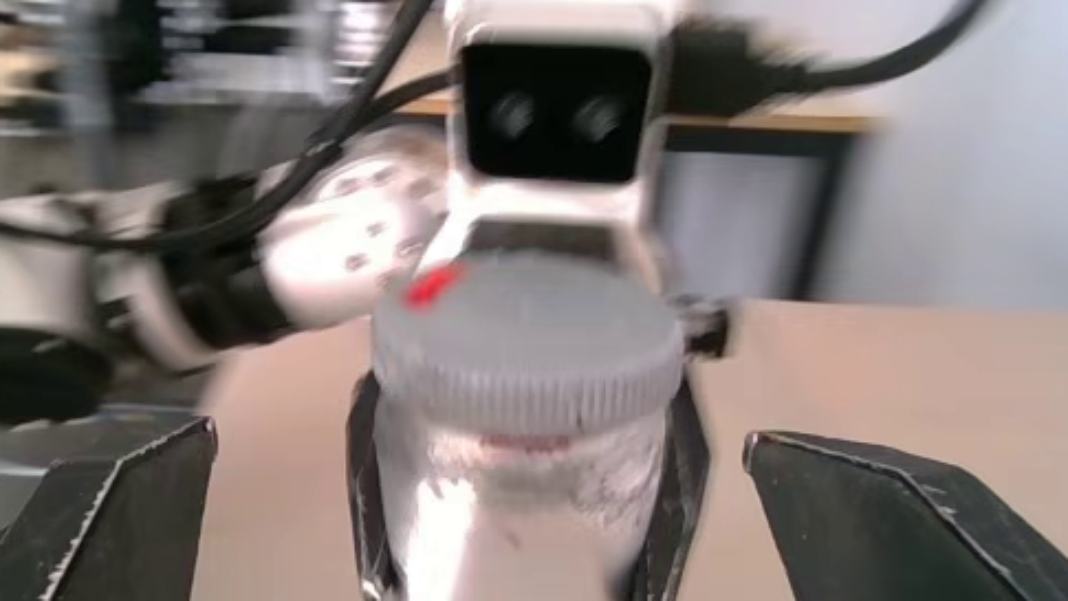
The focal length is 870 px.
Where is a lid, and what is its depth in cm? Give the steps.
Pixel: (507, 342)
Opposite edges: (373, 344), (683, 344)
Apparent size = 683 − 373 = 310 px
True size ≈ 4.2 cm
Distance from the camera = focal length × true size / apparent size = 870 × 4.2 / 310 = 11.8 cm
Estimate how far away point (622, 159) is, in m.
0.190
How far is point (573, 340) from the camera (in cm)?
11.6
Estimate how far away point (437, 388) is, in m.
0.110
